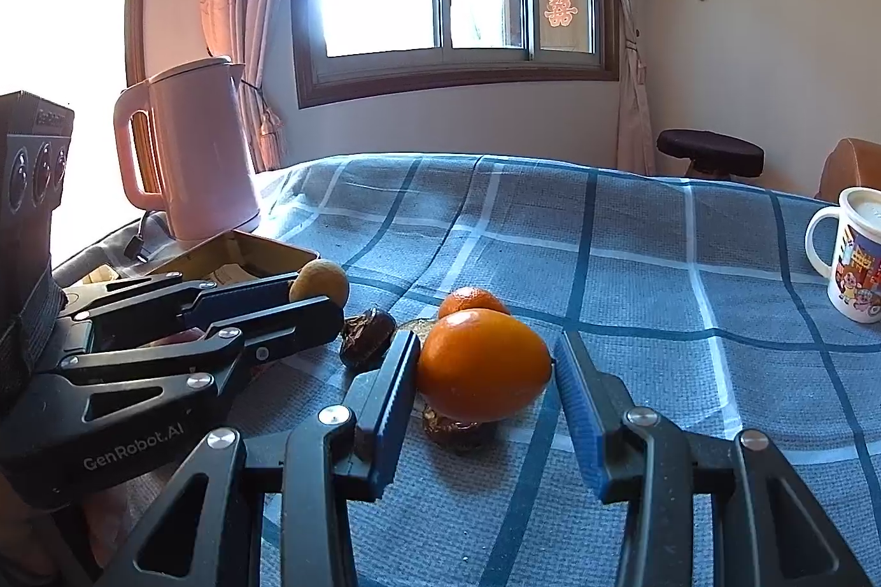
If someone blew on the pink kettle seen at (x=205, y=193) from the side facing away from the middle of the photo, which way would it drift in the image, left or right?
right
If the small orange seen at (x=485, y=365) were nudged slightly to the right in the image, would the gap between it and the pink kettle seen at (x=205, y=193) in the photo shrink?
no
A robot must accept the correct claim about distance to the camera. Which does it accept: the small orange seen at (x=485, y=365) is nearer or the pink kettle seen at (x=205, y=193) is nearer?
the small orange is nearer
